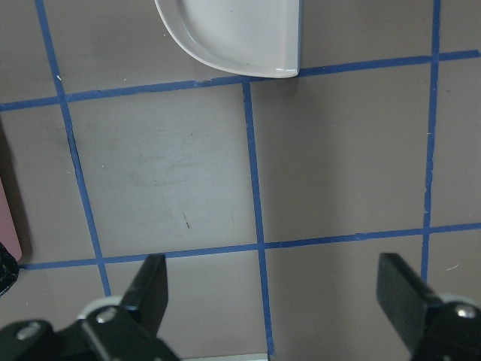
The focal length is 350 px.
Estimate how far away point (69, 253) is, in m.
0.51
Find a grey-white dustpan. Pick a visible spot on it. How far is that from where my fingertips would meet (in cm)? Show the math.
Where the fingertips would meet: at (271, 264), depth ~ 15.9 cm
Grey-white dustpan: at (233, 34), depth ~ 42.7 cm
Forward = object depth - fingertip depth = 42.7 - 15.9 = 26.8 cm
Right of the fingertips ~ -2.8 cm
Down from the fingertips ~ -21.4 cm
Total distance = sqrt(forward**2 + right**2 + down**2) = sqrt(26.8**2 + (-2.8)**2 + (-21.4)**2) = 34.4 cm
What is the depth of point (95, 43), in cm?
43.2
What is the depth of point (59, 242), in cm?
50.7
